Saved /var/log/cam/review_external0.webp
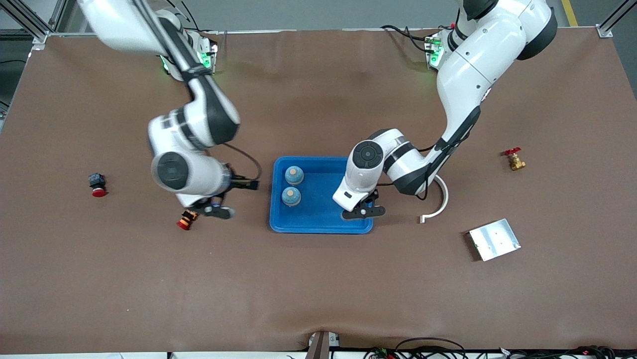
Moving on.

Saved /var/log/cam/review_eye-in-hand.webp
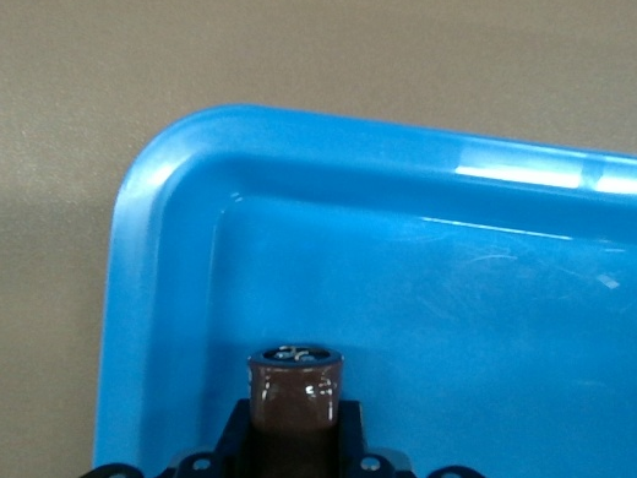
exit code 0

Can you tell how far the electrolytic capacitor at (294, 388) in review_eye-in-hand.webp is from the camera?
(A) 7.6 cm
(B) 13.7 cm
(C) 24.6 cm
(B) 13.7 cm

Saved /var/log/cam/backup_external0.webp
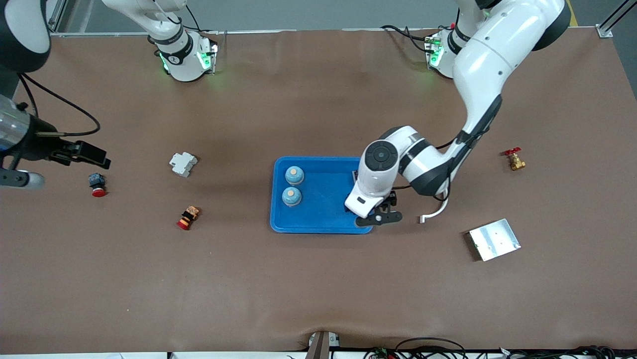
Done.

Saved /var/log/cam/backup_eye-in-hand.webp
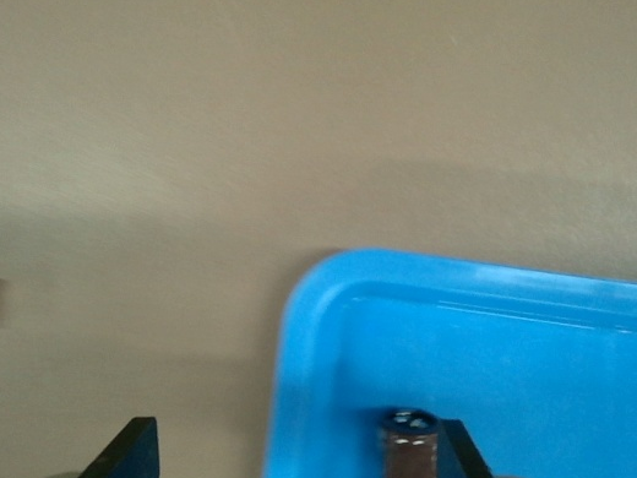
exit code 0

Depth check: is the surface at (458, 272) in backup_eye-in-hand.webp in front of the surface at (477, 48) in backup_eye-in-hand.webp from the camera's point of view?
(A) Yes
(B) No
(A) Yes

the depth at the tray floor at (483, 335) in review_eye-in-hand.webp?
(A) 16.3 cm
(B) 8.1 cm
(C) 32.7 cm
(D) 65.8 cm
(A) 16.3 cm

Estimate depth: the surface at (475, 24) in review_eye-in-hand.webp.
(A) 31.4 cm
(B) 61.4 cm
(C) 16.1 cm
(C) 16.1 cm

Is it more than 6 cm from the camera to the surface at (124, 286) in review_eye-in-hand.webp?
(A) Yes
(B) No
(A) Yes

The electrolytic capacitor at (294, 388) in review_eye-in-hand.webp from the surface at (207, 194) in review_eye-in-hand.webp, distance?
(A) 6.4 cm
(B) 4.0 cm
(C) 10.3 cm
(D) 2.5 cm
(A) 6.4 cm

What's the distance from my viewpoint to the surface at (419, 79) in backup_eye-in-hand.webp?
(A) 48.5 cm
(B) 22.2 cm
(B) 22.2 cm

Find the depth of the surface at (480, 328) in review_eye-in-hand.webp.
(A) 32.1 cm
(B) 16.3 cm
(B) 16.3 cm

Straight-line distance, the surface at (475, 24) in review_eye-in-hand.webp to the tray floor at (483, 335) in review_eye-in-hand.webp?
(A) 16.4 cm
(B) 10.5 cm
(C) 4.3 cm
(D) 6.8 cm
(B) 10.5 cm

